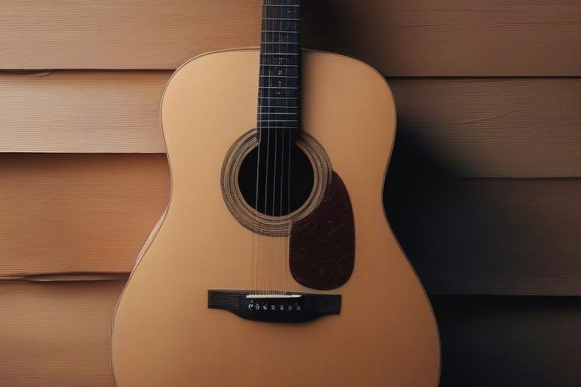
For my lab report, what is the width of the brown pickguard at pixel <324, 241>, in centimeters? Around 7.9 cm, I'd say.
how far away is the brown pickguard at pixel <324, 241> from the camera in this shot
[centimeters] About 120.1 cm.
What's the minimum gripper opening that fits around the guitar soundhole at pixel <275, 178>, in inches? The guitar soundhole at pixel <275, 178>: about 3.8 in.
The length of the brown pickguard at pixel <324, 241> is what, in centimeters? About 14.0 cm.
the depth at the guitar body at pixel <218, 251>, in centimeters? The guitar body at pixel <218, 251> sits about 120.4 cm away.
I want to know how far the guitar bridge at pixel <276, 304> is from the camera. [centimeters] I'd say 119.6 cm.
